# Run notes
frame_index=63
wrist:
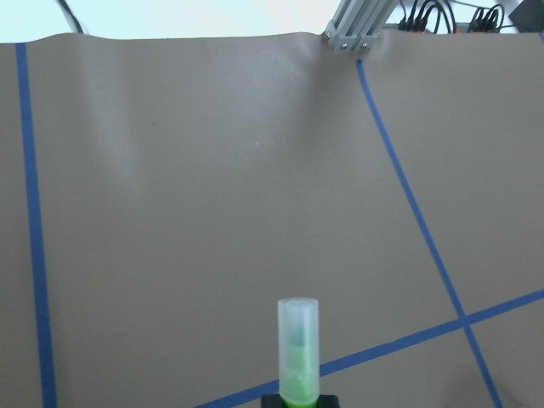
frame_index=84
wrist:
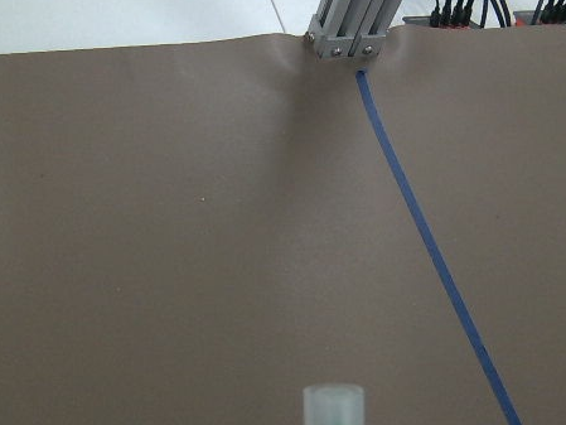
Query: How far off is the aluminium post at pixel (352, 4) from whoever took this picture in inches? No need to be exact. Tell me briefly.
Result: I'd estimate 20 inches.
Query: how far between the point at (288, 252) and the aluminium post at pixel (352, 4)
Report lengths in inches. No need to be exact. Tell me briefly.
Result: It's about 9 inches.
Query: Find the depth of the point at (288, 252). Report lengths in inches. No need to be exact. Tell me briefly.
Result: It's 17 inches away.
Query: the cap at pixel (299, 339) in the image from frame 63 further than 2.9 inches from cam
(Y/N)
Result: Y
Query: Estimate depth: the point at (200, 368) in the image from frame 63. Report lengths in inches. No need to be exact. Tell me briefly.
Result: Estimated at 14 inches.
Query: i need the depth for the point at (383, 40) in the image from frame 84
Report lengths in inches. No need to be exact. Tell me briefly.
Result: About 22 inches.
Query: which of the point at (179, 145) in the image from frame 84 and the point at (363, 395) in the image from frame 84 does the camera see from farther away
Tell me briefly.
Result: The point at (179, 145) in the image from frame 84, it's more distant.
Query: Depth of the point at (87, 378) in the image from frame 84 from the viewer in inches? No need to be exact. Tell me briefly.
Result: About 14 inches from the camera.
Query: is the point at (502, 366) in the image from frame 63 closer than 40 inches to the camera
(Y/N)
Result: Y
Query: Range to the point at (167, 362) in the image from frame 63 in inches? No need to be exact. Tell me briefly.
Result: I'd estimate 13 inches.
